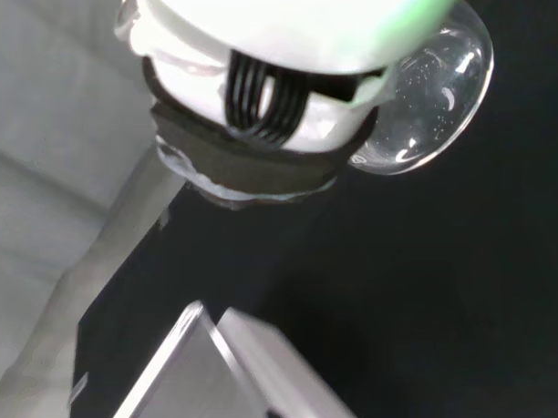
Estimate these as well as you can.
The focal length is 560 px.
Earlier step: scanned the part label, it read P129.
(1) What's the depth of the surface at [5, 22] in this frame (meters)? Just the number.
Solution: 0.882
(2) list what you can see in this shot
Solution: A rounded white object with a dark band, a clear rounded piece, a black surface, some grey material and metallic gripper jaws.
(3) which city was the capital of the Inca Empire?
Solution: Cusco was the capital of the Inca Empire.
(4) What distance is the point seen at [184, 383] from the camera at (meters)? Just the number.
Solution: 0.389
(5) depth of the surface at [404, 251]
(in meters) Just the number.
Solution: 0.388
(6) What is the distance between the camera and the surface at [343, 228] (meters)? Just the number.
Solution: 0.456
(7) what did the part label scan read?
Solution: P129
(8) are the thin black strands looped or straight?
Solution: They're looped, curving round in a bundle.
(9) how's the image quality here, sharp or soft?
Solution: It's fairly soft and a bit blurry, with bright glare on the white object.
